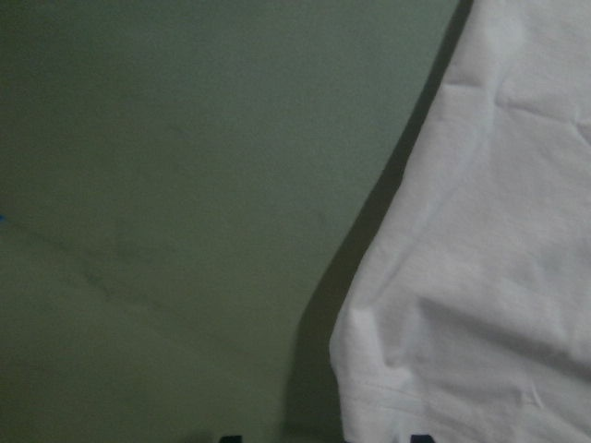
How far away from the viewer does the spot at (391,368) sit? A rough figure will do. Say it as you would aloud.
sixteen centimetres
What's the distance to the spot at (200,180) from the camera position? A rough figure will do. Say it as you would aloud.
sixteen centimetres
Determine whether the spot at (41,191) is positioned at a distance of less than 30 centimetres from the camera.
yes
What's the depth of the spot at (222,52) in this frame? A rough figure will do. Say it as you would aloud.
sixteen centimetres
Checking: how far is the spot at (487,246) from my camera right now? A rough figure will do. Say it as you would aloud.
sixteen centimetres
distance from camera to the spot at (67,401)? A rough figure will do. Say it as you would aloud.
fifteen centimetres
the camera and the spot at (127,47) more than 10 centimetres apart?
yes
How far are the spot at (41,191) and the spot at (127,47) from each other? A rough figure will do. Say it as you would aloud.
six centimetres
